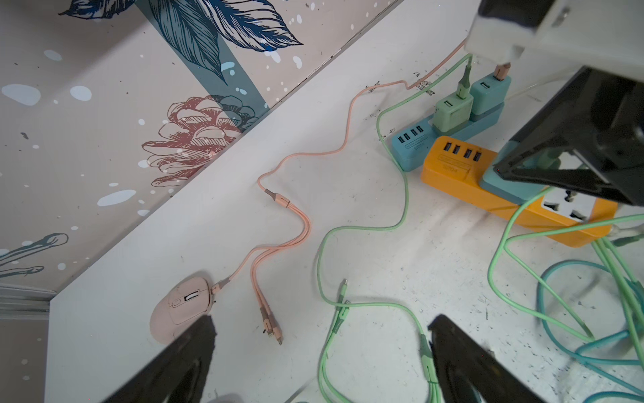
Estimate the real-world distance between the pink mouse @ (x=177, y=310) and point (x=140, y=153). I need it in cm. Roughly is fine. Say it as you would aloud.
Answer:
Thirty-one centimetres
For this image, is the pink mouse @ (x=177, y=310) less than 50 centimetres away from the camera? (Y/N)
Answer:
Y
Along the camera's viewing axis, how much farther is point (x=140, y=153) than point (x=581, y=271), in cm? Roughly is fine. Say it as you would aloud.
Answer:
Twenty-one centimetres
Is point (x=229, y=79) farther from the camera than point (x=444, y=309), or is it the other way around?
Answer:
Point (x=229, y=79)
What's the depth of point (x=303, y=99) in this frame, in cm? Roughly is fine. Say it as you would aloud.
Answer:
Fifty centimetres
